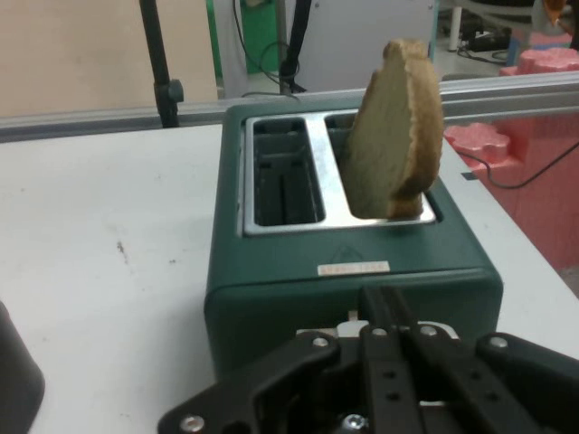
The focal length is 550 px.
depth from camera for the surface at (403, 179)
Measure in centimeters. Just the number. 26
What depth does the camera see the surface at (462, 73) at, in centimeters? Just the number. 275
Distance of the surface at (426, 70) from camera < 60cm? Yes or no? yes
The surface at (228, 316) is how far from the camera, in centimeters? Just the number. 23
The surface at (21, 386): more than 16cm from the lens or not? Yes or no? yes
